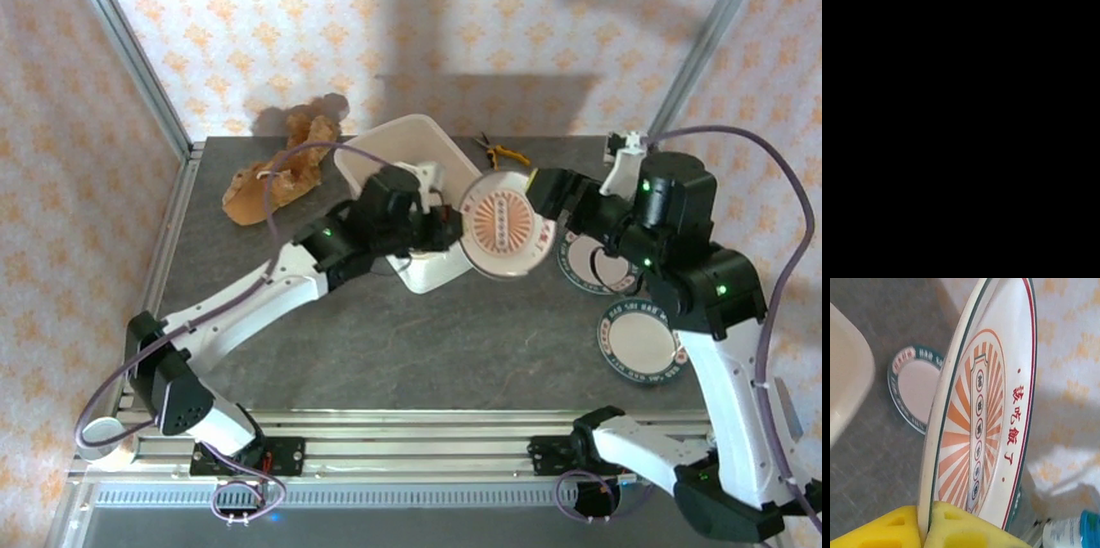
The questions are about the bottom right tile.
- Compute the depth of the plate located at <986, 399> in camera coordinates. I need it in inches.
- Around 6.6 inches.
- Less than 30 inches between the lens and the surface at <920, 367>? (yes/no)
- yes
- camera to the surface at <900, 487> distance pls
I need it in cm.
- The depth is 41.5 centimetres.
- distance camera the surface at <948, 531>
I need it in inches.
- I'd say 2.8 inches.
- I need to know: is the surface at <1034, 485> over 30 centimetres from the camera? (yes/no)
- yes
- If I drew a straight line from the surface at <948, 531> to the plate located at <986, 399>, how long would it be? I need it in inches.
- 4.1 inches
